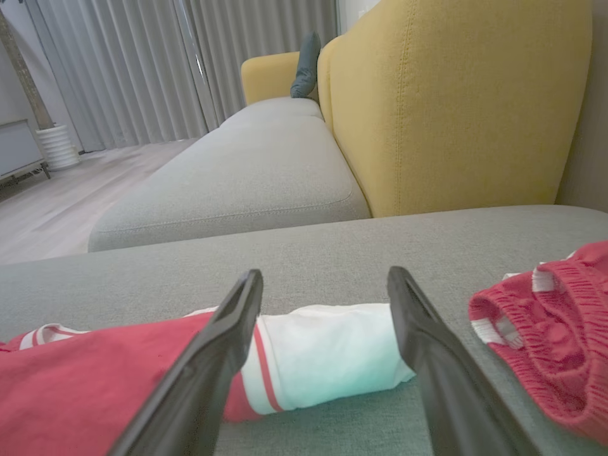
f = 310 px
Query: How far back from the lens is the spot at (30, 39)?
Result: The spot at (30, 39) lies at roughly 308 centimeters from the camera.
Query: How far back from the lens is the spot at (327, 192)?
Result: The spot at (327, 192) lies at roughly 61 centimeters from the camera.
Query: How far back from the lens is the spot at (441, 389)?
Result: The spot at (441, 389) lies at roughly 7 centimeters from the camera.
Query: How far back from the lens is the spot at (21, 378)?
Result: The spot at (21, 378) lies at roughly 17 centimeters from the camera.
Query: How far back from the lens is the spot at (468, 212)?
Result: The spot at (468, 212) lies at roughly 41 centimeters from the camera.
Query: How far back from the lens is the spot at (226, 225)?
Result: The spot at (226, 225) lies at roughly 59 centimeters from the camera.
